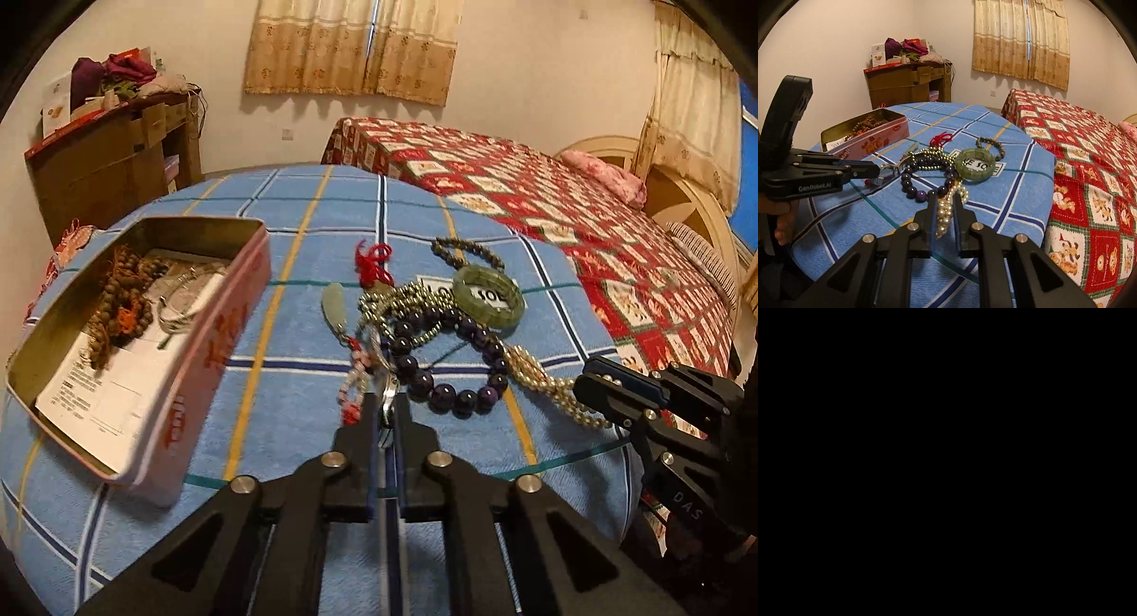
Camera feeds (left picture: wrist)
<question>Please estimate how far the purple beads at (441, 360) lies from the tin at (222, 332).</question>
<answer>In the real scene, the purple beads at (441, 360) and the tin at (222, 332) are separated by 13.7 cm, point to point.</answer>
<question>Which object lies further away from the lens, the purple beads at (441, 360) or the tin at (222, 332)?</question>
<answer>Between the purple beads at (441, 360) and the tin at (222, 332), the more distant from the lens is the purple beads.</answer>
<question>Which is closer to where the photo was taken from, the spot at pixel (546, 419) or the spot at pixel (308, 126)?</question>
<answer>Looking at the spot at pixel (546, 419) and the spot at pixel (308, 126), the camera sits closer to the spot at pixel (546, 419).</answer>
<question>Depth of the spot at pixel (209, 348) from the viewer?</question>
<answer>As far as I can tell, the spot at pixel (209, 348) is 13.7 cm from the camera.</answer>
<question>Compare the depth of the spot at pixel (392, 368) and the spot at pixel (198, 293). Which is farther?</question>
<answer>For the spot at pixel (392, 368) versus the spot at pixel (198, 293), the deeper object is the spot at pixel (198, 293).</answer>
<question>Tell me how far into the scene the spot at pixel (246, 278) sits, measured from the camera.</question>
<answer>The spot at pixel (246, 278) is at a depth of 17.4 cm.</answer>
